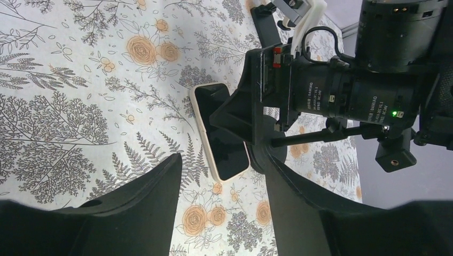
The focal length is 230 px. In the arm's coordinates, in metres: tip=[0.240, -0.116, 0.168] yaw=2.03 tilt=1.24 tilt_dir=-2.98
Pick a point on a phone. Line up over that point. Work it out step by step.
Phone: pixel (225, 149)
Spot straight below the gripper: (133, 172)
Error right in the picture: about 0.132 m
Error up in the picture: about 0.041 m
Picture right, in the arm's axes = (cos(yaw), sin(yaw)) = (cos(2.03), sin(2.03)) = (-0.443, 0.896)
Picture up, in the arm's axes = (-sin(yaw), cos(yaw)) = (-0.896, -0.443)
Move = error right * picture right + error up * picture up = 0.132 * (-0.443, 0.896) + 0.041 * (-0.896, -0.443) = (-0.095, 0.100) m
Goal = tip + move = (0.240, -0.116) + (-0.095, 0.100) = (0.145, -0.016) m
Length of the move = sqrt((-0.095)^2 + 0.100^2) = 0.138 m
Lined up before the move (within 0.02 m)? 0.138 >= 0.02, so no
